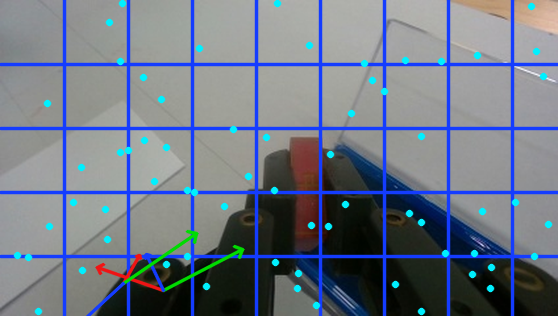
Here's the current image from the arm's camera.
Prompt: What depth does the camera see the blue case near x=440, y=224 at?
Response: About 16.5 cm.

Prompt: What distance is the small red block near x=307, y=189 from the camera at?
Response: About 9.3 cm.

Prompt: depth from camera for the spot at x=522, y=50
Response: About 26.4 cm.

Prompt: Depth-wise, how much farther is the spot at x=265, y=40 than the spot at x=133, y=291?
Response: About 24.6 cm.

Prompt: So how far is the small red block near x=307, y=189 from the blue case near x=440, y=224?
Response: About 11.5 cm.

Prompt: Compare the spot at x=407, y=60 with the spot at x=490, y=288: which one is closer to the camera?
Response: The spot at x=490, y=288.

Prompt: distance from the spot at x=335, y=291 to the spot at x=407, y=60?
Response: About 21.7 cm.

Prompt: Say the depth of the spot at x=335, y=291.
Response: About 15.0 cm.

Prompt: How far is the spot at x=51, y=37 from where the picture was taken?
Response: About 33.3 cm.

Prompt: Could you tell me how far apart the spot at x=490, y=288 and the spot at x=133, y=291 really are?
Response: About 6.9 cm.

